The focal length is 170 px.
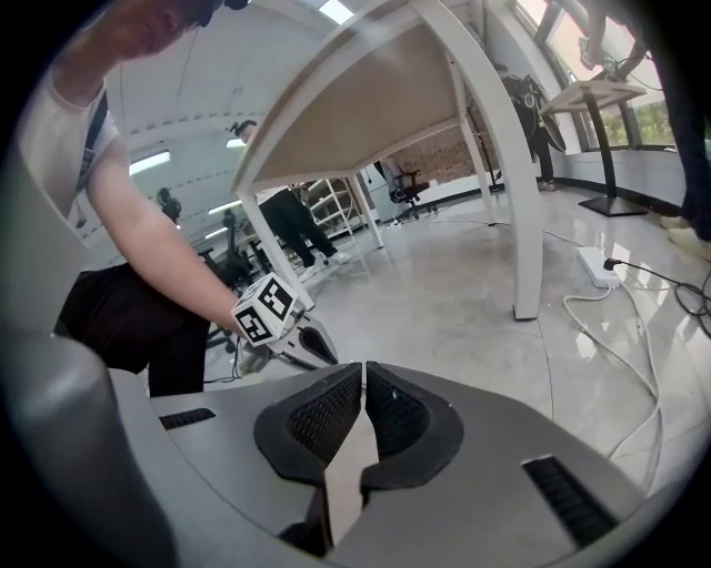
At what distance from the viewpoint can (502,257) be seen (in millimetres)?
531

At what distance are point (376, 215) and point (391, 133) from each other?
2.82m

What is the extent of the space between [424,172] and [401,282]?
9.301ft

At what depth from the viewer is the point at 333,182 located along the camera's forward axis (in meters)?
3.23

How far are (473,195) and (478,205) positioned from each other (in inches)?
43.96

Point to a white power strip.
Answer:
[591, 265]

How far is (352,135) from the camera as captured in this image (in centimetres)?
59.5

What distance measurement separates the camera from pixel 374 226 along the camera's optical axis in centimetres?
130.7

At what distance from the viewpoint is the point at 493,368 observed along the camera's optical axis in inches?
9.74

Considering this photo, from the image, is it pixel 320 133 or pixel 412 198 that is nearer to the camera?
pixel 320 133

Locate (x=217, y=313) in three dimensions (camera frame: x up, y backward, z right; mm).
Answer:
(-47, -216, -226)

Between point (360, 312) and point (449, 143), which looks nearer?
point (360, 312)

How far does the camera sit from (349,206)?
11.450 feet

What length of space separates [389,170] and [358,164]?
4.132 ft

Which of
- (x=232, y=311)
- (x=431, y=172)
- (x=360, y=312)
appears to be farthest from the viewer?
(x=431, y=172)

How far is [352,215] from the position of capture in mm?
3637

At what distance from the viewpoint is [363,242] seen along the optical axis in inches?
76.76

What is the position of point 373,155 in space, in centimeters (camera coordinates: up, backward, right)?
(86.3, -97.2, 8.8)
